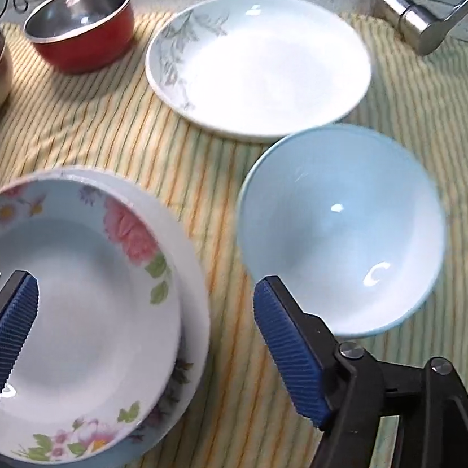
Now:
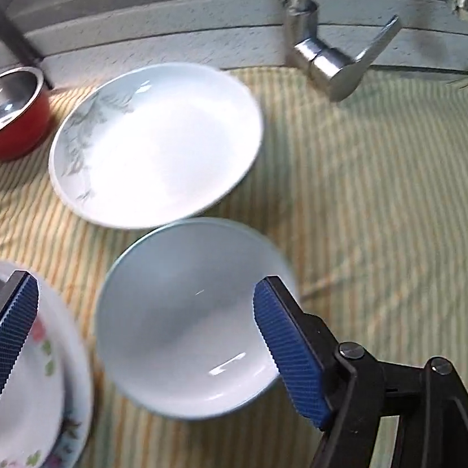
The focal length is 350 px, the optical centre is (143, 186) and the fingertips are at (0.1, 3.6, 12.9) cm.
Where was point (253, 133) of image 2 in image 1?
[363, 65]
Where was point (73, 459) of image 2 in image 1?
[179, 410]
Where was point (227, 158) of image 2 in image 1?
[338, 85]
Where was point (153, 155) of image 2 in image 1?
[255, 76]
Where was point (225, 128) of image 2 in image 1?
[331, 58]
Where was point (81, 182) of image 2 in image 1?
[178, 93]
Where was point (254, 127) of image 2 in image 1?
[363, 60]
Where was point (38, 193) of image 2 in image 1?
[122, 105]
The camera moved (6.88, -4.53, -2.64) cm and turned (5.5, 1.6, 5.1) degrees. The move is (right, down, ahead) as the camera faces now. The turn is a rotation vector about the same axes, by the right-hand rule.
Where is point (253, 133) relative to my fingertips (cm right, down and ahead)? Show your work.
Match in image 1: (363, 65)
Lens distortion: too large to triangulate
Depth by eye ≈ 25.5 cm
Right of the camera ≈ 8.4 cm
Down from the camera ≈ -4.1 cm
Offset = (right, down, depth) - fingertips = (8.4, -4.1, 25.5) - (0.1, 3.6, 12.9) = (8.3, -7.7, 12.6) cm
Between the fingers? no
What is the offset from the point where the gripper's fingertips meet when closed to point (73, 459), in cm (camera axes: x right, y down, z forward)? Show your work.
Match in image 1: (179, 410)
Lens distortion: too large to triangulate
Depth by eye ≈ 16.6 cm
Right of the camera ≈ -4.4 cm
Down from the camera ≈ 17.1 cm
Offset = (right, down, depth) - fingertips = (-4.4, 17.1, 16.6) - (0.1, 3.6, 12.9) = (-4.5, 13.5, 3.7) cm
Between the fingers? no
